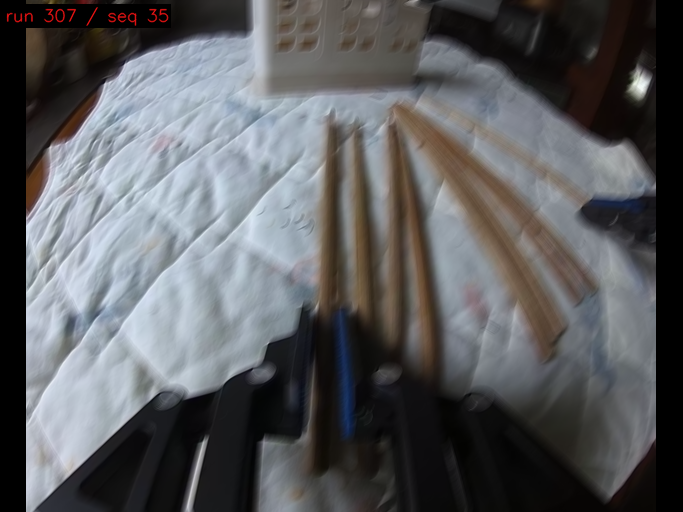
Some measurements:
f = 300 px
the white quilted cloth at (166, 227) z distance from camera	148 millimeters
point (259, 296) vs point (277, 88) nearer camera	Point (259, 296)
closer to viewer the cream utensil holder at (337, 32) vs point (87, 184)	Point (87, 184)
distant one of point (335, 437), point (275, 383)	Point (335, 437)
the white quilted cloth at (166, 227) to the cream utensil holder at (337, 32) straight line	228 millimeters
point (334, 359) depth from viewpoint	115 millimeters
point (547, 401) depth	107 millimeters
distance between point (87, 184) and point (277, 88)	194 millimeters
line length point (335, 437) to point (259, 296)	68 millimeters
